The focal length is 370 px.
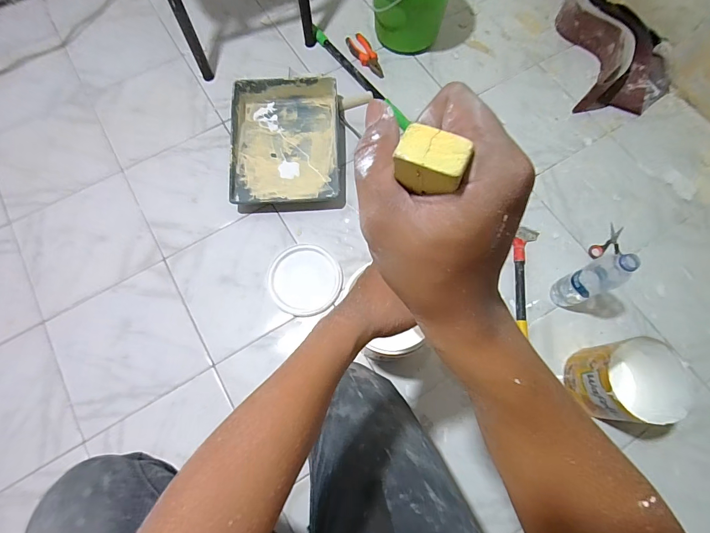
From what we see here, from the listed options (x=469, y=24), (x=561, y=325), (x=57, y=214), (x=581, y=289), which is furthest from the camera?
(x=469, y=24)

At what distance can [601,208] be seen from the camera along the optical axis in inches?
38.63

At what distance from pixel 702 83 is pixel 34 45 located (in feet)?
6.814

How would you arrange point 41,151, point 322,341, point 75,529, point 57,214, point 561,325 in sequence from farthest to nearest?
point 41,151 > point 57,214 > point 561,325 > point 75,529 > point 322,341

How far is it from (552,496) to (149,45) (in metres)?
1.586

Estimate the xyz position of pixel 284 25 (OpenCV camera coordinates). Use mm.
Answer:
(-234, -806, 1237)

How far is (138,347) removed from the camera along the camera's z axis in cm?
84.9

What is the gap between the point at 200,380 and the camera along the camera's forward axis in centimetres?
85.1

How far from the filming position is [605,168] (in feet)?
3.342

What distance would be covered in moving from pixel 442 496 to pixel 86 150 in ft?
4.177

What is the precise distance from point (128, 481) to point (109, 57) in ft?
4.334

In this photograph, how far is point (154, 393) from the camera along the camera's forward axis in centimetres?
83.6

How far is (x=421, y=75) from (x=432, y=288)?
3.716 ft

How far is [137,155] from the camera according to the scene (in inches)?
41.39

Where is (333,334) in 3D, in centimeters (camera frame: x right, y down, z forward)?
(-2.0, 6.3, 34.2)

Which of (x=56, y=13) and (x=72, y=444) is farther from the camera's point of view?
(x=56, y=13)

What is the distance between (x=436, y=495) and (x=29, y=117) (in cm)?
145.5

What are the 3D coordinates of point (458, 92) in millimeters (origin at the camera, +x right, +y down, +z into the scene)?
(47, -79, 167)

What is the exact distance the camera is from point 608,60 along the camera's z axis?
3.720ft

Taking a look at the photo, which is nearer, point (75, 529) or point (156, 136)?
point (75, 529)

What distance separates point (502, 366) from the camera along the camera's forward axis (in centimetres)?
20.3

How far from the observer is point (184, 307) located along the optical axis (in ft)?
2.924

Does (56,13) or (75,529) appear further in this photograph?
(56,13)
